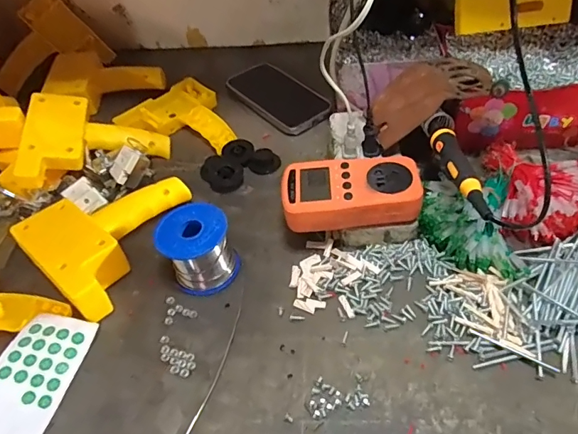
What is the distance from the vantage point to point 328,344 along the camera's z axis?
366 mm

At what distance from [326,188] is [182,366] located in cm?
19.7

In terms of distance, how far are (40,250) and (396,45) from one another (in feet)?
1.475

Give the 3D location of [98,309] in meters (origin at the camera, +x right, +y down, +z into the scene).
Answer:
(-0.167, 0.082, 0.397)

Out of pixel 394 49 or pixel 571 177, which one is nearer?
pixel 571 177

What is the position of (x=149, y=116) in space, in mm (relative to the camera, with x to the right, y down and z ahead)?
(-184, -134, 590)

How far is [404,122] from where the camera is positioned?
1.476 feet

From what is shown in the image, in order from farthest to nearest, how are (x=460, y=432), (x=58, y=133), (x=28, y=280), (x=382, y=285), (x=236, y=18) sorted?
(x=236, y=18) → (x=58, y=133) → (x=28, y=280) → (x=382, y=285) → (x=460, y=432)

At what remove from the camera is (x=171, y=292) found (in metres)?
0.416

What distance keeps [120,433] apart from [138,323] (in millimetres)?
93

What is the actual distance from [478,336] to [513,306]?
4.3cm

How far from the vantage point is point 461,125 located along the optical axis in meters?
0.472

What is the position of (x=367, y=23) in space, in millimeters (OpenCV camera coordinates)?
(105, -255, 562)

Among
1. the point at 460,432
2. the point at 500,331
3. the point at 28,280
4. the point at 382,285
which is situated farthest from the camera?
the point at 28,280

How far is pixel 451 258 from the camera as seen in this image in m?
0.400

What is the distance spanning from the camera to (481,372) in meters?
0.335

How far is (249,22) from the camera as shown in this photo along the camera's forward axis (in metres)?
0.686

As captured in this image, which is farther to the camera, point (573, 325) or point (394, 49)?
point (394, 49)

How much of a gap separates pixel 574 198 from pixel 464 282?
0.144m

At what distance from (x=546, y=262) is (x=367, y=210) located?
17.2 cm

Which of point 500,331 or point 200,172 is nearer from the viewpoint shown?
point 500,331

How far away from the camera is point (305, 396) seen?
0.340 metres

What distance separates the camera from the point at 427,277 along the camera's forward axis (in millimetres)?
393
